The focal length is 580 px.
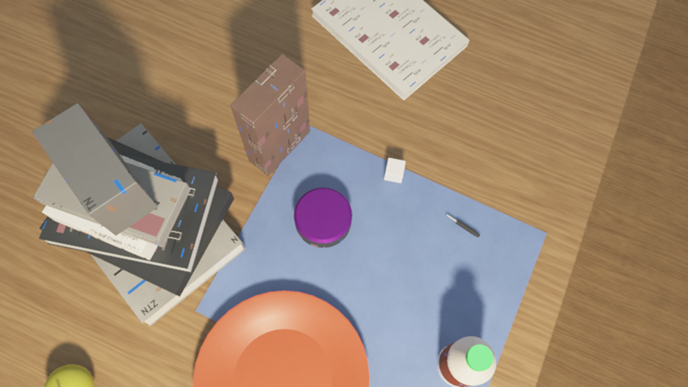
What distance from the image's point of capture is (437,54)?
0.957 metres

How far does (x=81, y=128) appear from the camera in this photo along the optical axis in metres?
0.653

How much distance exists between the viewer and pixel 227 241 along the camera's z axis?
0.823 metres

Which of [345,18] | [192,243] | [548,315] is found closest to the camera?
[192,243]

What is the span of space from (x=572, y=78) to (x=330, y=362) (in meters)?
0.606

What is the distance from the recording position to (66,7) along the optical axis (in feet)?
3.271

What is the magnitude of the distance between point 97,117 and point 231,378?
465 mm

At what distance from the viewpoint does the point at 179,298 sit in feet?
2.687

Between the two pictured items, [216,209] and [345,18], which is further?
[345,18]

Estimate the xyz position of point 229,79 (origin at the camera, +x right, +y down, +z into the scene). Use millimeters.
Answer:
(-187, -187, 955)

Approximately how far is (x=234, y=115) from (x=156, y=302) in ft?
0.905

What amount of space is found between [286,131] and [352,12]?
0.277 meters

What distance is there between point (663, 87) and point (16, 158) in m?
1.952

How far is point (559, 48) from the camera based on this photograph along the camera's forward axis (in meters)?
0.989

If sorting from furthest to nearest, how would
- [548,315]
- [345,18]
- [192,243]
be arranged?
[345,18] → [548,315] → [192,243]

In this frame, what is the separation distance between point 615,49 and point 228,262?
73.3 cm

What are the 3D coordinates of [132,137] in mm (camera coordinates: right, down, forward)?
(-318, -84, 875)

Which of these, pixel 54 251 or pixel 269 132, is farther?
pixel 54 251

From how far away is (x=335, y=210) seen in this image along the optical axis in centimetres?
84.2

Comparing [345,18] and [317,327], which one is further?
[345,18]

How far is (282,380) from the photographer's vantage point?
0.790 meters

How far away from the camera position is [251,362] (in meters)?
0.798

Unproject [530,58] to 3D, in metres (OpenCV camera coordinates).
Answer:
(0.315, -0.227, 0.981)
